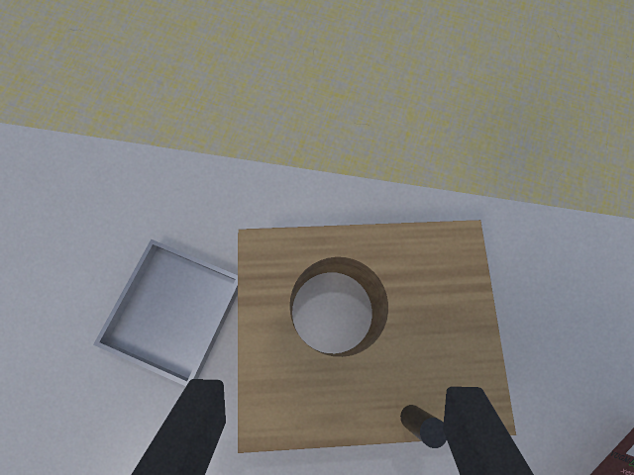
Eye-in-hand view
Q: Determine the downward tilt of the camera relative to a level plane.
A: approx. 75°
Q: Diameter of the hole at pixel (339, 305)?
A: approx. 0.05 metres
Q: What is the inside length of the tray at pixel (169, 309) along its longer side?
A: approx. 0.07 metres
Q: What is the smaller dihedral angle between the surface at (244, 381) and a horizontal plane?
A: approx. 1°
